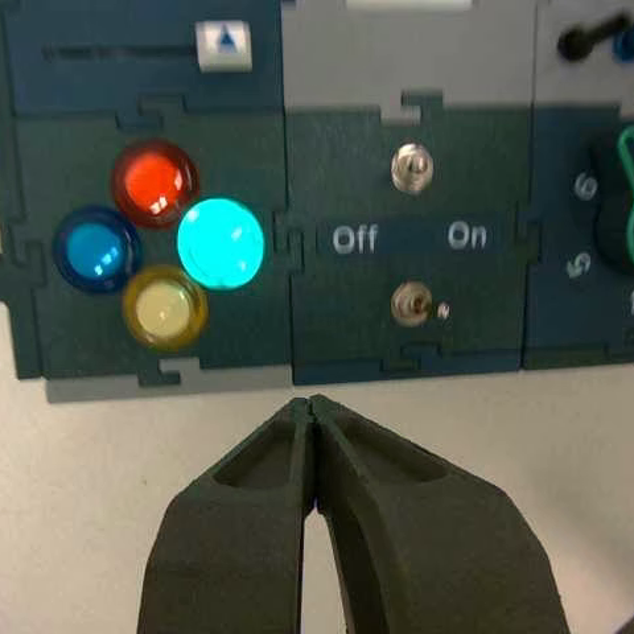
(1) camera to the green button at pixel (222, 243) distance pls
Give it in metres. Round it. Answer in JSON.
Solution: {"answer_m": 0.22}
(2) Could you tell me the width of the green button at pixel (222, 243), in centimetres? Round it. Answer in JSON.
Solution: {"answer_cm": 3}
